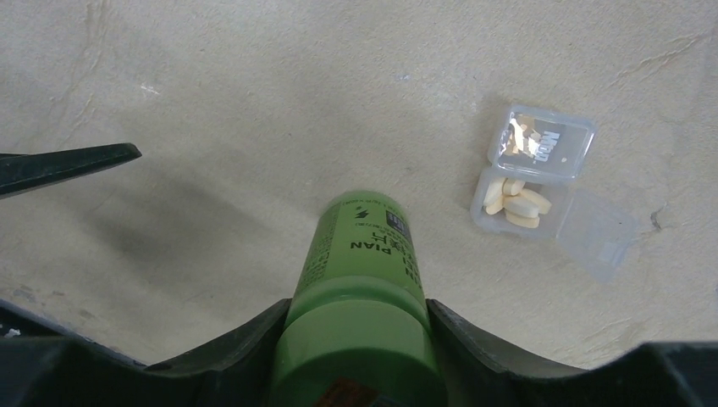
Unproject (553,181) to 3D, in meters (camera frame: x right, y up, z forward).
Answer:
(0.085, 0.012, 0.165)

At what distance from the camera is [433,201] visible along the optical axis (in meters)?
0.193

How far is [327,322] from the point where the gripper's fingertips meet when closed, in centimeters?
5.5

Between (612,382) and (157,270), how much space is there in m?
0.229

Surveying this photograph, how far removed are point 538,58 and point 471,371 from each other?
0.150 metres

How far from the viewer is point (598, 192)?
190mm

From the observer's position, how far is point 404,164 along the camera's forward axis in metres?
0.186

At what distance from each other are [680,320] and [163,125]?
0.311 meters

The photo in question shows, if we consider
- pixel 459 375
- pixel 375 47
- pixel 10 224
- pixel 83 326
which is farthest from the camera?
pixel 83 326

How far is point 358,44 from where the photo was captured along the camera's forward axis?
0.545ft

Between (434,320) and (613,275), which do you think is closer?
(434,320)

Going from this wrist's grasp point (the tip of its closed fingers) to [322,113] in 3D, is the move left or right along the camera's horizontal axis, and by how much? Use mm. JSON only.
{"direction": "left", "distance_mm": 19}

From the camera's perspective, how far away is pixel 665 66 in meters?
0.167

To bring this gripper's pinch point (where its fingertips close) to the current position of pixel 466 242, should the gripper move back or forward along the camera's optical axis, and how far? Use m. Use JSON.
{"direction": "forward", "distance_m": 0.056}

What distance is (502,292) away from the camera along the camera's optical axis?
0.213 metres

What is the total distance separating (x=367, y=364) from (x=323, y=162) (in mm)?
120

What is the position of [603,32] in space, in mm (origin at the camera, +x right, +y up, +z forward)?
(106, 78, 162)

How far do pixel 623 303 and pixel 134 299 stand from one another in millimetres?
292

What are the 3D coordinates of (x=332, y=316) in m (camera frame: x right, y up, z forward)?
(-0.008, -0.027, 0.093)

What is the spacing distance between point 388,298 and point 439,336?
1.8cm

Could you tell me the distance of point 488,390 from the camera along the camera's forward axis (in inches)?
2.40

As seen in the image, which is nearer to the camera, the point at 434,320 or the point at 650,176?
the point at 434,320

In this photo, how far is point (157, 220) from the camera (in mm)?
200

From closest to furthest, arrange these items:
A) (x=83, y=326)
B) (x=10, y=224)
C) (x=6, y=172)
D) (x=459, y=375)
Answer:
(x=459, y=375), (x=6, y=172), (x=10, y=224), (x=83, y=326)

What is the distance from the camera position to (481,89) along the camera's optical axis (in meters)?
0.172

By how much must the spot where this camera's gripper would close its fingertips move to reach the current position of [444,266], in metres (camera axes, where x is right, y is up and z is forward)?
(0.047, 0.003, 0.061)

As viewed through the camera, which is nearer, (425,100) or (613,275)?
(425,100)
